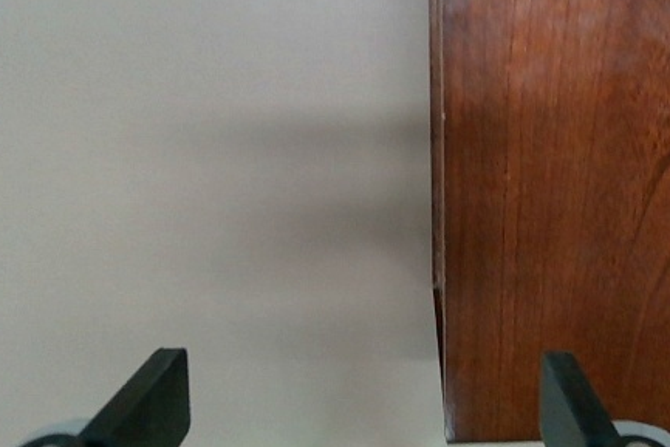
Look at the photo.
The left/right displacement of the wooden box at [655, 78] relative to the tool tip is 0.153 metres to the right.
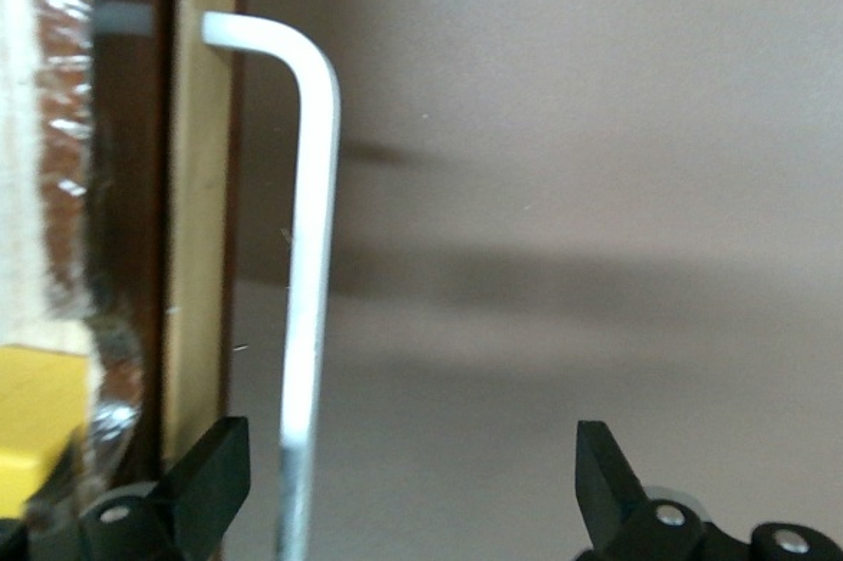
The left/right displacement of the yellow block at [35, 388] relative to the tool tip is 0.096 metres to the left.
